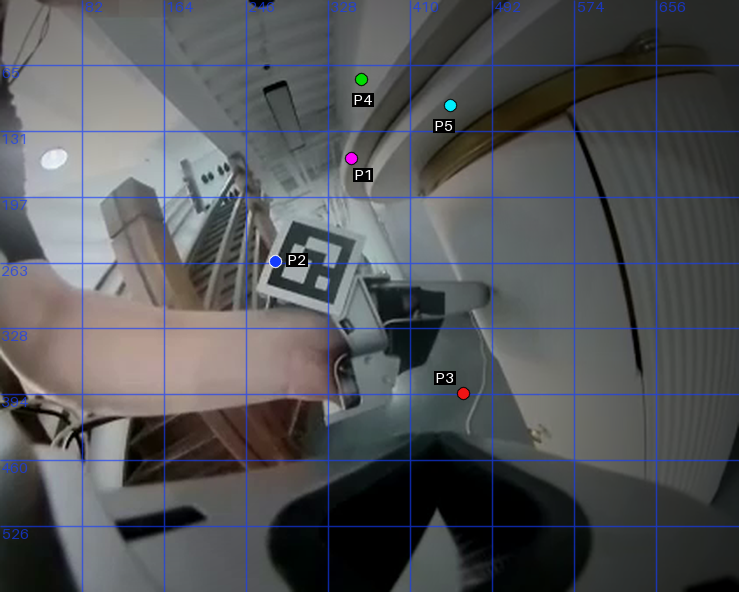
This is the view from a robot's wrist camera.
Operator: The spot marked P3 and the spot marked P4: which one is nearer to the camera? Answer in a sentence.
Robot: Of the spot marked P4 and the spot marked P3, the one nearer the lens is the spot marked P3.
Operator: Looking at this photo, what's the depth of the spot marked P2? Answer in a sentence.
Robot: The spot marked P2 appears at a camera distance of 19.9 centimeters.
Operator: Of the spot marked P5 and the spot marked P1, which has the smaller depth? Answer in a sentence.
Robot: Between the spot marked P5 and the spot marked P1, the one closer to the camera is the spot marked P5.
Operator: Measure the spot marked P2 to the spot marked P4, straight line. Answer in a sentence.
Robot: Taking depth into account, the spot marked P2 and the spot marked P4 are 227.4 centimeters apart.
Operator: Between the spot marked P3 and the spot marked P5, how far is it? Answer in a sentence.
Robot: The distance of the spot marked P5 from the spot marked P3 is about 119.3 centimeters.
